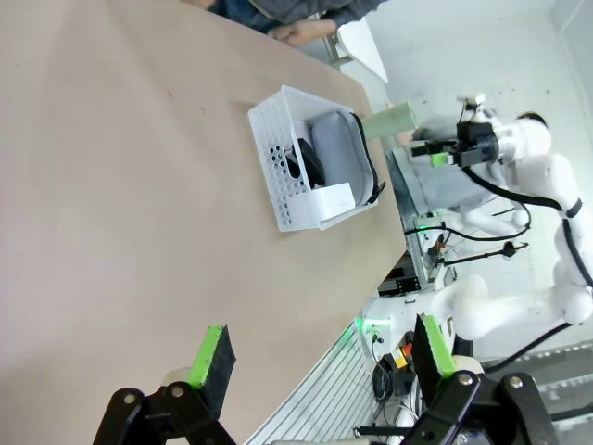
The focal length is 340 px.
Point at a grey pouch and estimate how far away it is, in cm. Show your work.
Location: (336, 132)
Edge pixels: (327, 113), (363, 204)
Apparent size = √((363 − 327)² + (204 − 113)²) = 98 px
Actual size ≈ 18.8 cm
Distance from the camera = focal length × actual size ÷ apparent size = 340 × 18.8 ÷ 98 = 65.2 cm
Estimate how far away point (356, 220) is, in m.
0.76
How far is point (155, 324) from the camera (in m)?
0.30
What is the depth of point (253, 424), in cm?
37.4
